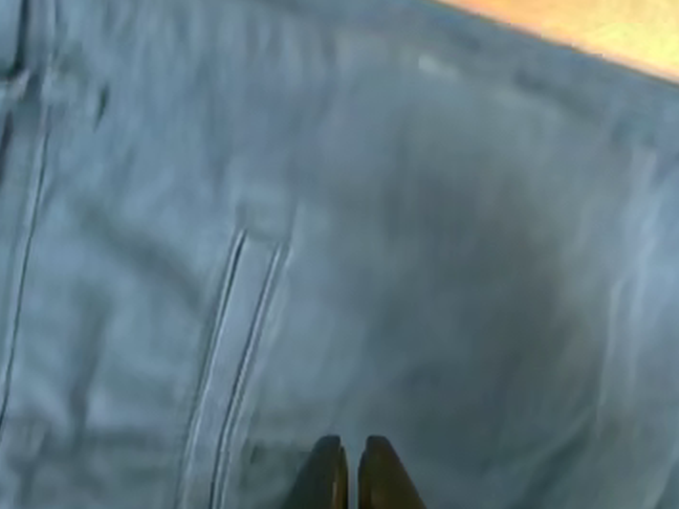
**Question:** How far is the spot at (335, 274) from the seamed cloth located at (511, 245)? I need it in cm.
**Answer:** Roughly 6.9 centimeters.

**Question:** The seamed cloth located at (511, 245) or the spot at (280, 186), farther from camera?
**Answer:** The seamed cloth located at (511, 245).

**Question:** Distance, the spot at (519, 310) to the spot at (547, 96)? I need it in cm.
**Answer:** Roughly 8.2 centimeters.

**Question:** What's the z-distance of the spot at (387, 180) from the camera? I need it in cm.
**Answer:** Roughly 20.4 centimeters.

**Question:** Please compute the straight-line distance between the spot at (157, 142) and the spot at (280, 186). I need it in cm.
**Answer:** Roughly 3.8 centimeters.

